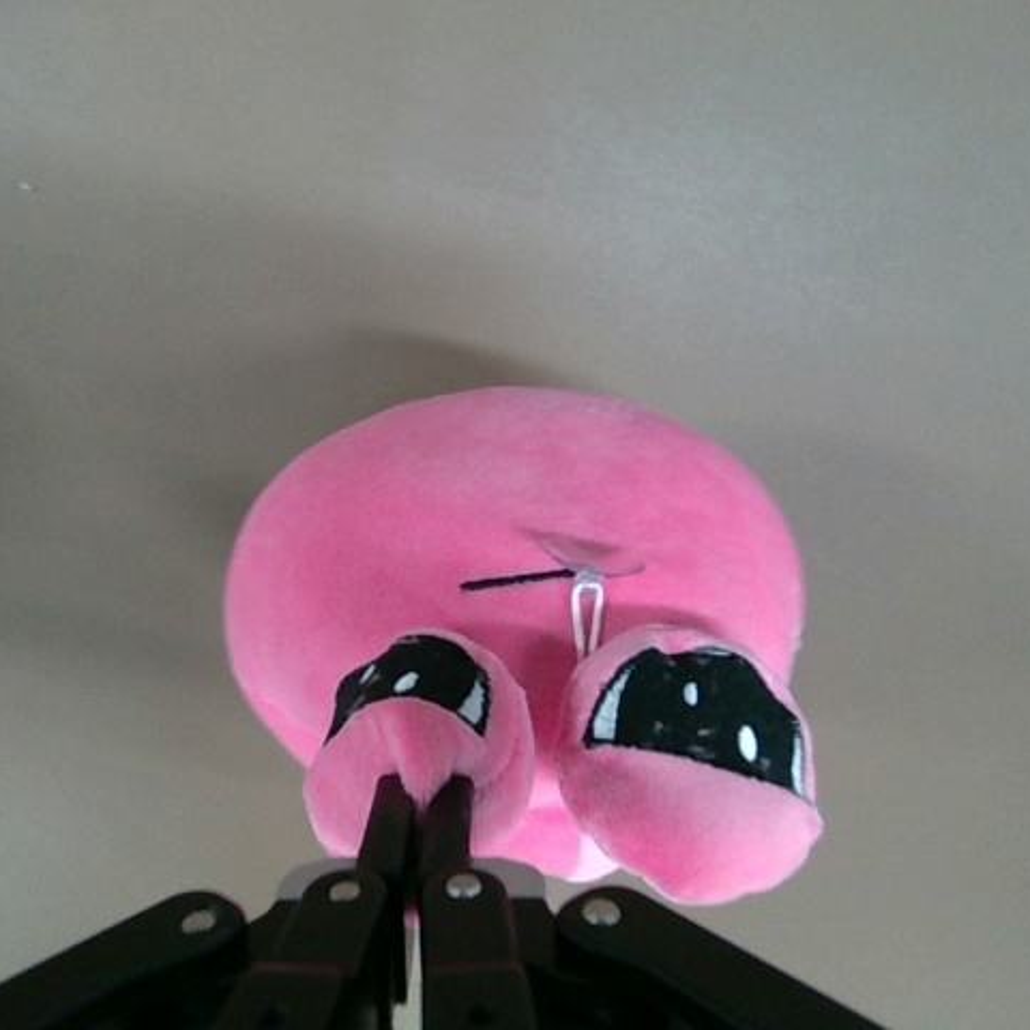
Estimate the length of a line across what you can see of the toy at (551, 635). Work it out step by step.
True size ≈ 15.9 cm
Endpoints: (225, 590), (791, 669)
Apparent size = sqrt((791 - 225)^2 + (669 - 590)^2) = 571 px
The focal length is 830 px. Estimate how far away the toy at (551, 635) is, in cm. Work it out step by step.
Depth = focal length * true size / apparent size = 830 * 15.9 / 571 = 23.1 cm
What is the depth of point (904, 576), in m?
0.46
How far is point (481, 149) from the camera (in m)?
0.40
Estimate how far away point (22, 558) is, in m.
0.49
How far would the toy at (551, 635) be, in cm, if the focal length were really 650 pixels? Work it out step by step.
Depth = focal length * true size / apparent size = 650 * 15.9 / 571 = 18.1 cm
